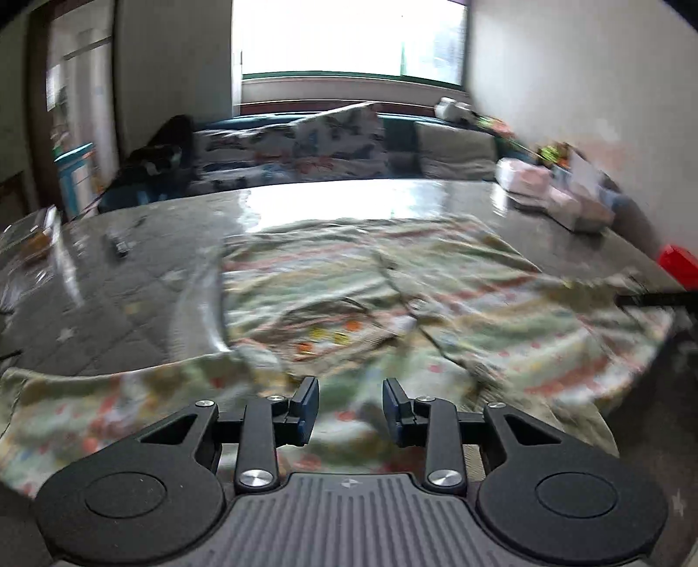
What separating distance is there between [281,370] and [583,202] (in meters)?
0.575

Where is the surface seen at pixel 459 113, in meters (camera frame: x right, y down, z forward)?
(0.797, -1.439, 2.008)

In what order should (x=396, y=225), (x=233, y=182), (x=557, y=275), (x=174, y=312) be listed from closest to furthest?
(x=174, y=312) → (x=557, y=275) → (x=396, y=225) → (x=233, y=182)

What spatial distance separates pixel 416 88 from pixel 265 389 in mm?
3115

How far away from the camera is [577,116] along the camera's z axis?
4.994 feet

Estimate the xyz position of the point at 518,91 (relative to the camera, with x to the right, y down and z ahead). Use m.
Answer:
(1.361, -1.758, 1.960)

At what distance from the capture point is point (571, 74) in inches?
55.44

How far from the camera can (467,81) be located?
2.517 metres

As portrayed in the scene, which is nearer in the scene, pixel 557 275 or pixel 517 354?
pixel 517 354

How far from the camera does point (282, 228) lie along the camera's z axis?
0.402 m

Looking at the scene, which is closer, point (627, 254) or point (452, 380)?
point (452, 380)

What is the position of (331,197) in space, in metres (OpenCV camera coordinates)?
(-0.033, -0.177, 0.507)

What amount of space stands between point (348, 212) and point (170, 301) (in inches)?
10.99

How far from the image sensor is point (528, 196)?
59.3cm

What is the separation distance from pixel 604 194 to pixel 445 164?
105.2 cm

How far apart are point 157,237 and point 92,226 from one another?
0.204m

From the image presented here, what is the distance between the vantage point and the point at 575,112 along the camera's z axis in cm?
152.9

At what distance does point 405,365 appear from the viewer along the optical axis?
0.684 ft

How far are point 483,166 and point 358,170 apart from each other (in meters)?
0.865

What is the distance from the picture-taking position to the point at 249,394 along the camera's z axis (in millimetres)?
188

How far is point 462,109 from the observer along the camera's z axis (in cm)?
199.2

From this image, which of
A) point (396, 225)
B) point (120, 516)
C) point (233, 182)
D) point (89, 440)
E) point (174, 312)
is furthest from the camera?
point (233, 182)
